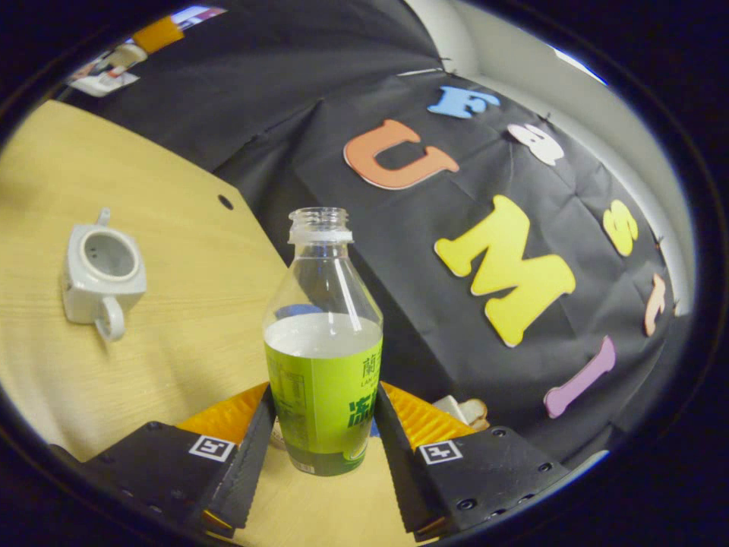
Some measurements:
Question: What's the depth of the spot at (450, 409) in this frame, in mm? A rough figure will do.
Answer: 404 millimeters

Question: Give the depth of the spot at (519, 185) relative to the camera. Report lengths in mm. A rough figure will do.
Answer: 633 millimeters

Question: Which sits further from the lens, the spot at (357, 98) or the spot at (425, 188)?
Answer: The spot at (357, 98)

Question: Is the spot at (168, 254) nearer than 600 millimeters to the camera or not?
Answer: Yes

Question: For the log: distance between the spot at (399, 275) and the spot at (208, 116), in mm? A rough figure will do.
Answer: 884 millimeters

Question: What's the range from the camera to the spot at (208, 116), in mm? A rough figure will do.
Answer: 544 millimeters

